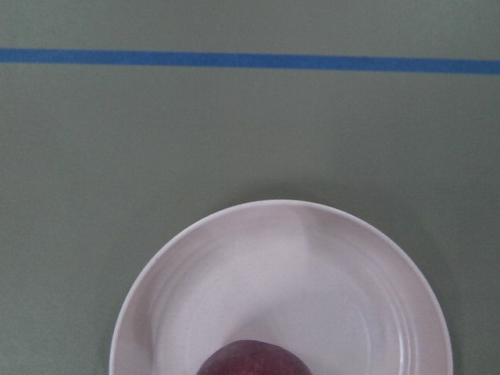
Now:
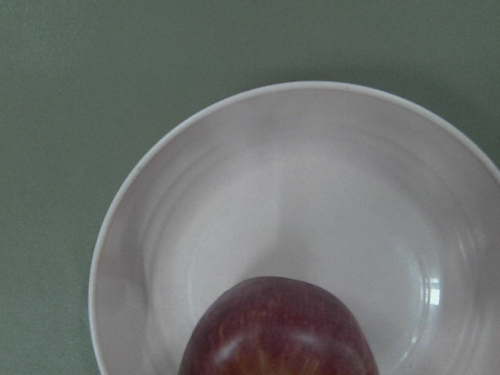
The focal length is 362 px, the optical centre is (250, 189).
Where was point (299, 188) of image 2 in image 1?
[275, 270]
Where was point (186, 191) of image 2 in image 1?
[188, 271]
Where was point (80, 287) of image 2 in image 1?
[96, 346]
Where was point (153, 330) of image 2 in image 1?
out of view
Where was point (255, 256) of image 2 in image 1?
[241, 323]
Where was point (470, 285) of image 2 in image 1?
[404, 348]
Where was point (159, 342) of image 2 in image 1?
out of view
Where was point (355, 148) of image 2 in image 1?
[318, 241]
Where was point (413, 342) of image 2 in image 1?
out of view
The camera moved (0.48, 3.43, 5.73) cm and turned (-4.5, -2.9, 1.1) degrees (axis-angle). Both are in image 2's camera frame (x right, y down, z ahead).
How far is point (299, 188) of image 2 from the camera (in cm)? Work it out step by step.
In image 1: (275, 270)
Lens distortion: small
With the camera's turn undone = (275, 270) rotated by (4.5, 2.9, -1.1) degrees = (294, 240)
Shift in y = 240 - 188 = 52 px
Pixels from centre = 240 - 189 = 51 px
Depth = (focal length · move down - pixels from centre · move ahead) / shift = (362 · 3.43 - 51 · 5.73) / 52 = (1241.66 - 292.23) / 52 = 949.43 / 52 = 18.3 cm
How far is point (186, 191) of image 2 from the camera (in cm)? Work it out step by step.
In image 1: (188, 271)
Lens distortion: small
With the camera's turn undone = (188, 271) rotated by (4.5, 2.9, -1.1) degrees = (209, 242)
Shift in y = 242 - 191 = 51 px
Pixels from centre = 242 - 189 = 53 px
Depth = (focal length · move down - pixels from centre · move ahead) / shift = (362 · 3.43 - 53 · 5.73) / 51 = (1241.66 - 303.69) / 51 = 937.97 / 51 = 18.4 cm
